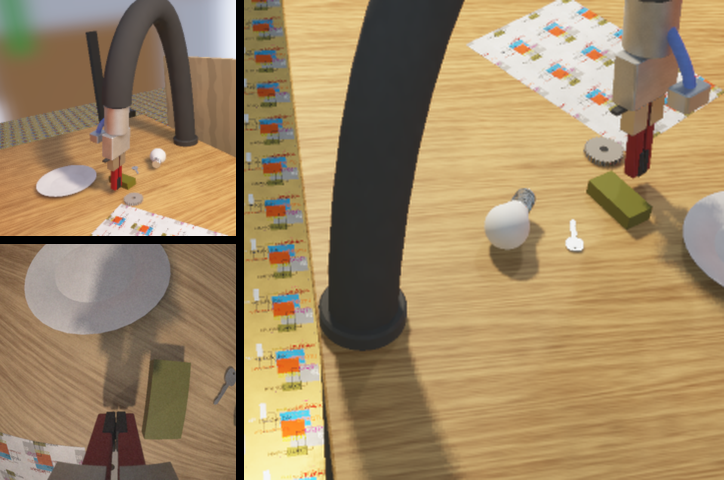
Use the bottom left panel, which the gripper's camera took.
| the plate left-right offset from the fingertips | 2.4 cm to the left |
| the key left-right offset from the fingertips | 13.2 cm to the right |
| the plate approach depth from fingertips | 3.6 cm |
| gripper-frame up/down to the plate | 14.6 cm up |
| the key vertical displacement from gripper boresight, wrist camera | 2.4 cm up |
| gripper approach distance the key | 1.7 cm |
